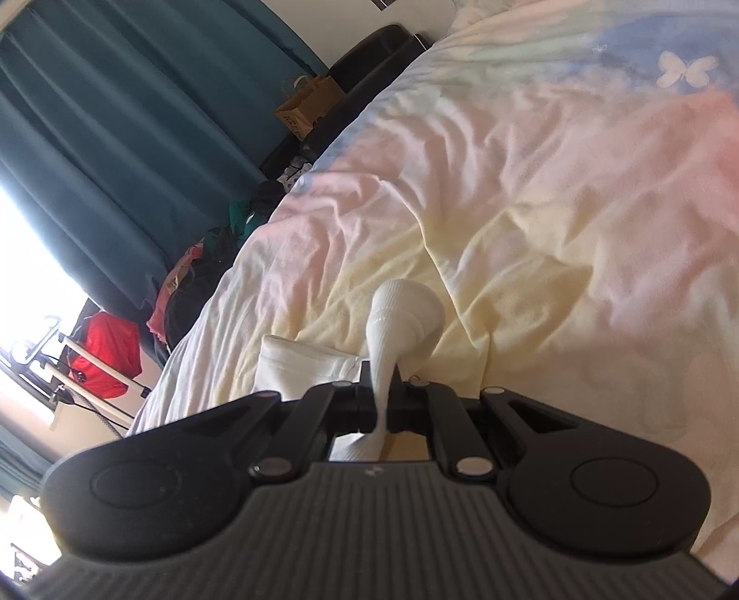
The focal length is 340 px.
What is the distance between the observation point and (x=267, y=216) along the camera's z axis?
1.03 m

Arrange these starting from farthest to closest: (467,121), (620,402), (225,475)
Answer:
(467,121) > (620,402) > (225,475)

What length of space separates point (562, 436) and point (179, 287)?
1.12 metres

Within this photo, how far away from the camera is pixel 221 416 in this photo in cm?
7.4

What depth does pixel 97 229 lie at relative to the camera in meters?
1.09

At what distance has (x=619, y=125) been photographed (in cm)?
18.4

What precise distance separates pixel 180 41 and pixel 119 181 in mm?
721

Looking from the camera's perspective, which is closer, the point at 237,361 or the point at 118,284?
the point at 237,361

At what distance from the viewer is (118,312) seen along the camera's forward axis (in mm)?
1181

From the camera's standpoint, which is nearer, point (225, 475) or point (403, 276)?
point (225, 475)

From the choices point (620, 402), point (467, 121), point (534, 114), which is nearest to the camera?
point (620, 402)

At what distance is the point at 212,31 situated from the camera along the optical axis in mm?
1167

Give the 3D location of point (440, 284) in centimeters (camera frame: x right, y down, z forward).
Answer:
(4.5, -0.2, 23.7)

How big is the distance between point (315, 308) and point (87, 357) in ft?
3.89

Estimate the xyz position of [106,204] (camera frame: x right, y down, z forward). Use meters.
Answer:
(-1.149, -0.350, 1.100)

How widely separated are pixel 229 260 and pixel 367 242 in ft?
2.79

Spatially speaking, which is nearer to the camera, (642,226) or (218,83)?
(642,226)

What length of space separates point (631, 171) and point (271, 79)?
66.22 inches

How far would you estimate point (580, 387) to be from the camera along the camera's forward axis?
0.13m

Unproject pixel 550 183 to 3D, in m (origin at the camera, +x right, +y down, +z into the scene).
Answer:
(0.124, -0.073, 0.214)

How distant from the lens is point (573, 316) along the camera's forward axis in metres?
0.15

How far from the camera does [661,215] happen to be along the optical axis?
0.445ft

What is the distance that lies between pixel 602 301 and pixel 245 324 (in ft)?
1.22
